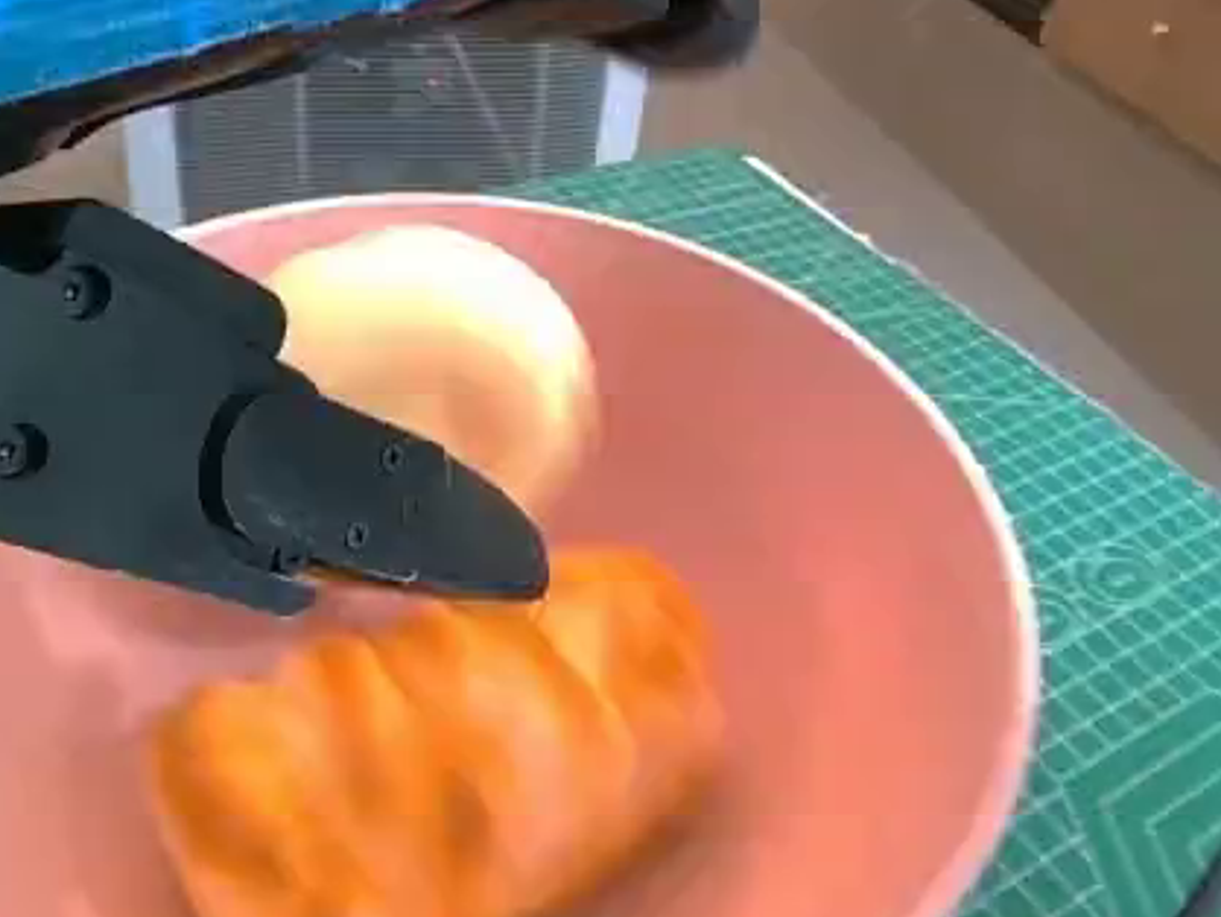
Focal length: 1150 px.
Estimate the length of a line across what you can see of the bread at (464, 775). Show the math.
True span ~ 9.8 cm
Edges: (189, 891), (706, 674)
Span in pixels = sqrt((706 - 189)**2 + (891 - 674)**2) = 561 px
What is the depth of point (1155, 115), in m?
2.619
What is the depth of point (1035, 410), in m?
0.404
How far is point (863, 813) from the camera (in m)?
0.188
